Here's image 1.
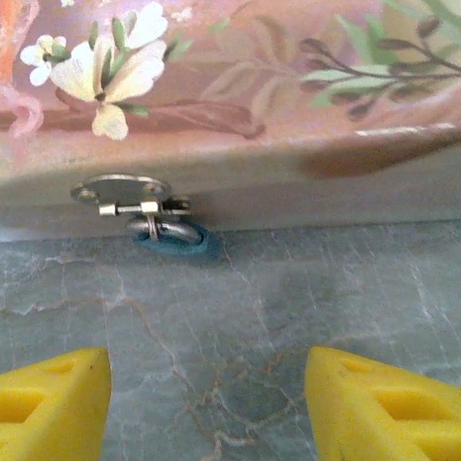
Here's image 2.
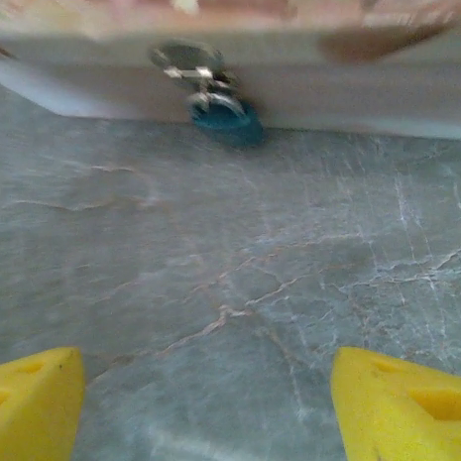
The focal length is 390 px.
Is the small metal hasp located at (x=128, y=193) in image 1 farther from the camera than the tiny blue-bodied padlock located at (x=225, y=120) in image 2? No.
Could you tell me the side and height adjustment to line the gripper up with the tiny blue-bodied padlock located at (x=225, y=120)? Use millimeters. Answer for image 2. 7mm right / 41mm up.
